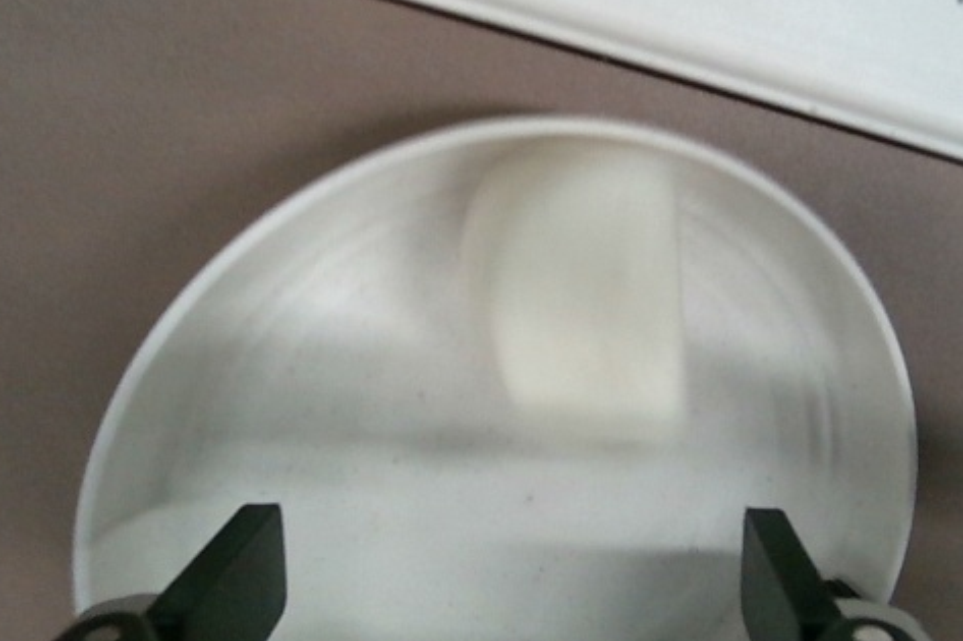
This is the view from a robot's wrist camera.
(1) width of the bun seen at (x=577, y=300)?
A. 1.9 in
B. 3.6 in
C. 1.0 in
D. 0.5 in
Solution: A
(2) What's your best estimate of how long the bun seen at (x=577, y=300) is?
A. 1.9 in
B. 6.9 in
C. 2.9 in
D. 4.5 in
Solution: C
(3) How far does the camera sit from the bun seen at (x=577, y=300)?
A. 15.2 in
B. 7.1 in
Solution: B
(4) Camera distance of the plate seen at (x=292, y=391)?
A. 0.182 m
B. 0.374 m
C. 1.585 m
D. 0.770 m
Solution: A
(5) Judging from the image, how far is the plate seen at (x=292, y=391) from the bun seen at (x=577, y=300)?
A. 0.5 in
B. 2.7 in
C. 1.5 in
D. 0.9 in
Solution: B
